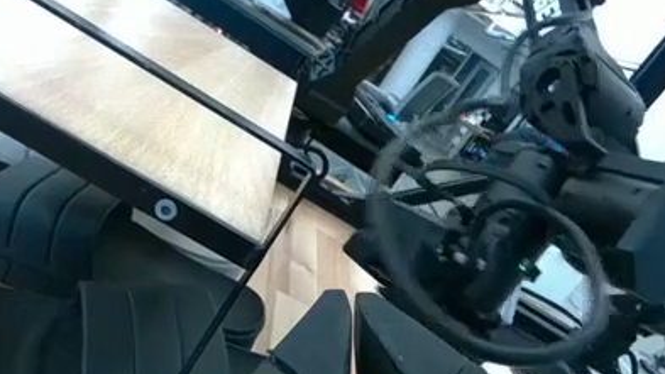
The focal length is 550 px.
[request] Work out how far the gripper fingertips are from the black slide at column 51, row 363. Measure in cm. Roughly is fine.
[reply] 18 centimeters
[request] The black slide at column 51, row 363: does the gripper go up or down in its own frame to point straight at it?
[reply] down
